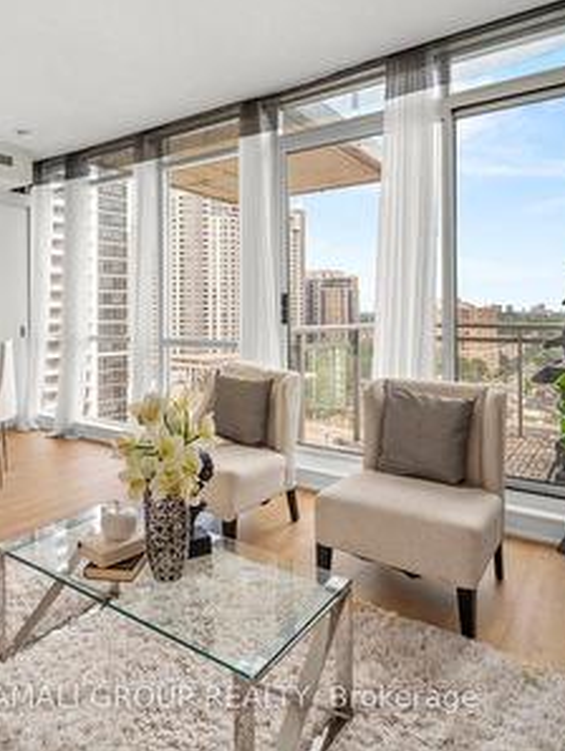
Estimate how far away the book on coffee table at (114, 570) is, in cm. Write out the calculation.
Endpoints: (83, 576), (145, 564)
Physical size ~ 19.0 cm
Apparent size = sqrt((145 - 83)**2 + (576 - 564)**2) = 63 px
Focal length ~ 540 px
Depth = focal length * physical size / apparent size = 540 * 19.0 / 63 = 162.9 cm
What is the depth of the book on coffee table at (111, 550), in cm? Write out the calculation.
Endpoints: (79, 551), (145, 549)
Physical size ~ 20.5 cm
Apparent size = sqrt((145 - 79)**2 + (551 - 549)**2) = 66 px
Depth = focal length * physical size / apparent size = 540 * 20.5 / 66 = 167.7 cm
